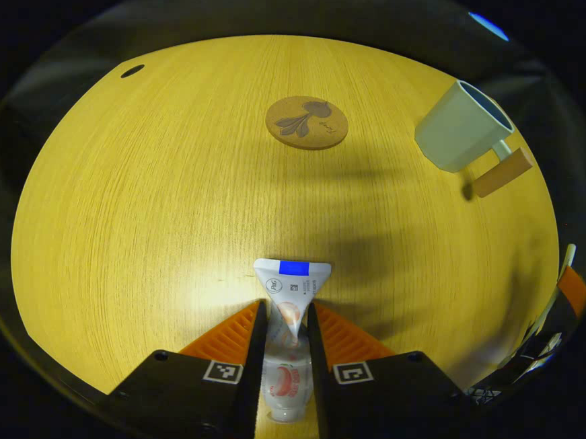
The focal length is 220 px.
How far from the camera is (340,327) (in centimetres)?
10.9

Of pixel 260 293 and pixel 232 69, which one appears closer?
pixel 260 293

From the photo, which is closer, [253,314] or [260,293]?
[253,314]

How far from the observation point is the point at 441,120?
159 millimetres

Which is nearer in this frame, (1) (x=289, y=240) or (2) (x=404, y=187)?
(1) (x=289, y=240)

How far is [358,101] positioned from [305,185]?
167mm

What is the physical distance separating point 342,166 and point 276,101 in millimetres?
123

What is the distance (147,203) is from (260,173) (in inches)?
4.41

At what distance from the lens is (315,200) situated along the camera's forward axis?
7.27 inches

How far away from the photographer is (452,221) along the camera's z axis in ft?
0.638

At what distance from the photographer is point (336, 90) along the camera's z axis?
0.780ft

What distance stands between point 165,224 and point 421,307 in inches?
9.79

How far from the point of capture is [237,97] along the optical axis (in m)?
0.215

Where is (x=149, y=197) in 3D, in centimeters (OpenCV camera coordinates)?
(-13.4, -2.4, 16.8)

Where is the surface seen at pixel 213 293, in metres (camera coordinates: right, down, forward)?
(-0.062, 0.065, 0.151)

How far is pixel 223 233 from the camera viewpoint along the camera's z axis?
6.57 inches

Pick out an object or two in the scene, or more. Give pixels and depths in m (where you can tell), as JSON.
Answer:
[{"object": "cup", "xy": [462, 136]}, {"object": "yellow wooden desktop", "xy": [159, 198], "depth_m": 0.169}, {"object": "round cork coaster", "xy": [306, 122], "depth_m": 0.210}, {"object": "white toothpaste tube", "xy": [287, 312], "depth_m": 0.131}]

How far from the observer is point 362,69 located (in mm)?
269
